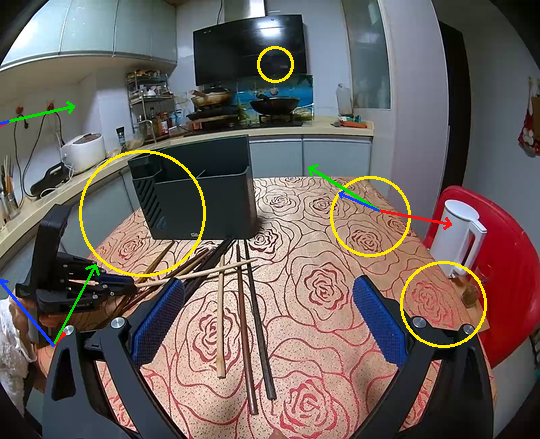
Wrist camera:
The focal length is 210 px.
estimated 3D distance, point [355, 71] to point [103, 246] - 163.3 centimeters
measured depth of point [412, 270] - 24.4 centimeters
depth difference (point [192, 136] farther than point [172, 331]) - 91.7 centimeters
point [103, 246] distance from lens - 35.5 centimeters
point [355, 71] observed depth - 107.1 centimeters
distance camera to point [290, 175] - 113.9 centimeters
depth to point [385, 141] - 79.2 centimeters
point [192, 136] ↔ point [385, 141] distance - 104.8 centimeters
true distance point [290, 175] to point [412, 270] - 95.8 centimeters
